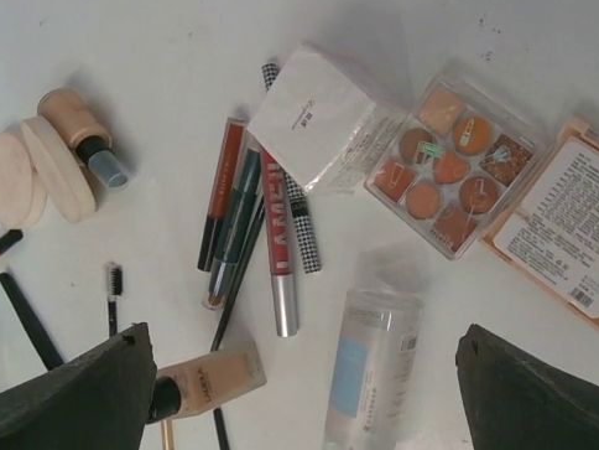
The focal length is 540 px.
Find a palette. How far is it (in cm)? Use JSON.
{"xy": [465, 153], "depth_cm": 26.1}
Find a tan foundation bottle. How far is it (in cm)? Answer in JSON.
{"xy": [199, 383], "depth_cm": 31.5}
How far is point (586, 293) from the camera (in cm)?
23.5
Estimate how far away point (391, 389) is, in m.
0.275
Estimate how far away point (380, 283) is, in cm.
30.4
